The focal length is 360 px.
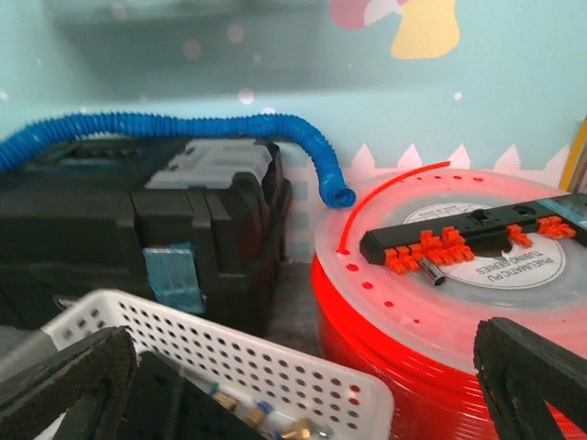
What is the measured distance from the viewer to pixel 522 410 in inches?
3.07

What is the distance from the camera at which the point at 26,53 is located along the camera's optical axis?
1.480 ft

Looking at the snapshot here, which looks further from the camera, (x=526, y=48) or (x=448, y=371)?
(x=526, y=48)

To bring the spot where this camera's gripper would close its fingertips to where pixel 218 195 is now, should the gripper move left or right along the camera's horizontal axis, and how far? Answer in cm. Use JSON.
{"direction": "left", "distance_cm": 6.4}

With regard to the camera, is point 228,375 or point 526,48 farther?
point 526,48

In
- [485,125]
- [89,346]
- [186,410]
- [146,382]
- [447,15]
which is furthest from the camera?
[485,125]

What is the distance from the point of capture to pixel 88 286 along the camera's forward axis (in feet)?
1.135

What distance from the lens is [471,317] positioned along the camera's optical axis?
0.828 ft

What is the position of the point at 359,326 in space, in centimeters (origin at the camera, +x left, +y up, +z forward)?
(-5.2, -8.2, 26.9)

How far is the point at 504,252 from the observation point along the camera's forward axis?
31.3cm

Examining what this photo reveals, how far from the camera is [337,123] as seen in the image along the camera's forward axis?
0.449 meters

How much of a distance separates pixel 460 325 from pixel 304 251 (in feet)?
1.026

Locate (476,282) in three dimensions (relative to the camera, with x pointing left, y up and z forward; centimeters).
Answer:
(-14.9, -5.2, 28.4)

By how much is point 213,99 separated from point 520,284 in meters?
0.388

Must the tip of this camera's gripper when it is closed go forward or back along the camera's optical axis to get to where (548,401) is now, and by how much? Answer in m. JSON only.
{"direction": "back", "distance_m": 0.028}

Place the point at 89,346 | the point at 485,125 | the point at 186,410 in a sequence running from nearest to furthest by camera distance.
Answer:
the point at 89,346, the point at 186,410, the point at 485,125

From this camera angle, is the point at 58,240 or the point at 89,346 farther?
the point at 58,240

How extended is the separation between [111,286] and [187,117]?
24.0 centimetres

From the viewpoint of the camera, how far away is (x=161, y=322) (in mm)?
333

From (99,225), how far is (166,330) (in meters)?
0.115

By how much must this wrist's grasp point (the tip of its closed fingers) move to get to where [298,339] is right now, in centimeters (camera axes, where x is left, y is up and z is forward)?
(-0.7, -10.1, 29.9)

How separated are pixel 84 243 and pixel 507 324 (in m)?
0.341

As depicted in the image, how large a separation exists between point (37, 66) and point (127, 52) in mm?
130

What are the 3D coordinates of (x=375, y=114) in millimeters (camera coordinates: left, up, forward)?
(-104, 128, 437)

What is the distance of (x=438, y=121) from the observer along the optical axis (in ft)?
1.418

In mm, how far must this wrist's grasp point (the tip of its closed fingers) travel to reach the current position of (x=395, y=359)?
185

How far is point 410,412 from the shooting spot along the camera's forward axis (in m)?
0.265
